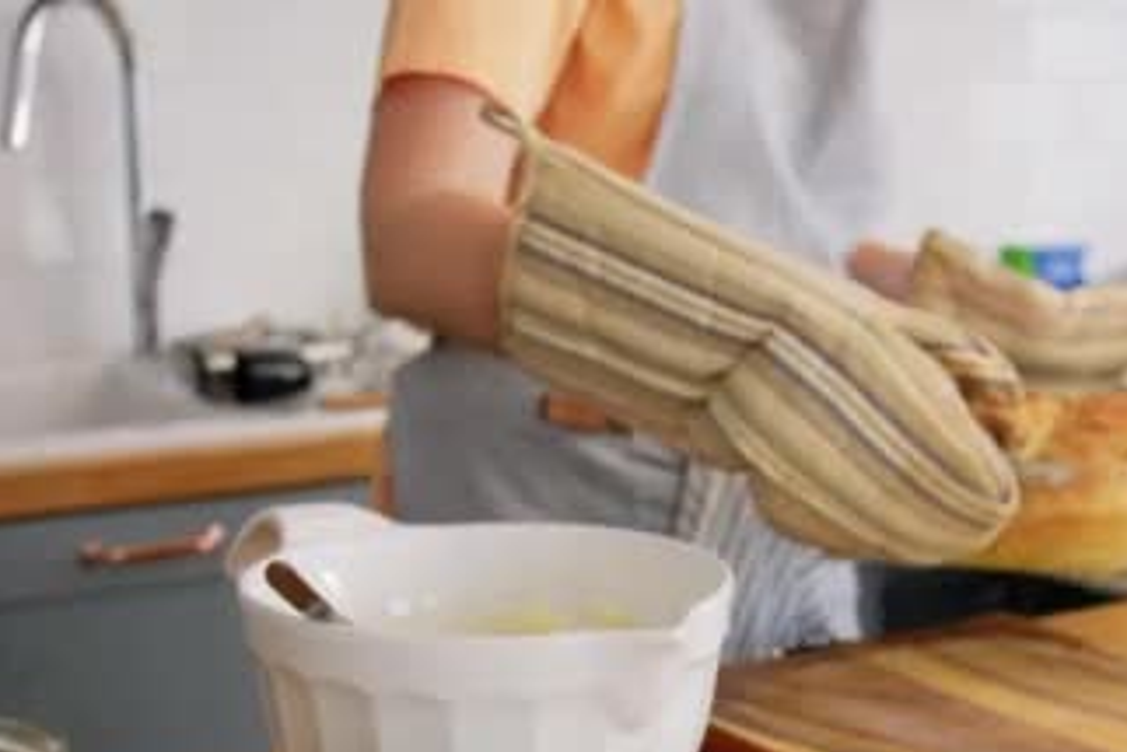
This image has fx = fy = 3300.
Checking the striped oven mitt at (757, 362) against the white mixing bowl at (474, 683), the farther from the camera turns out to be the striped oven mitt.
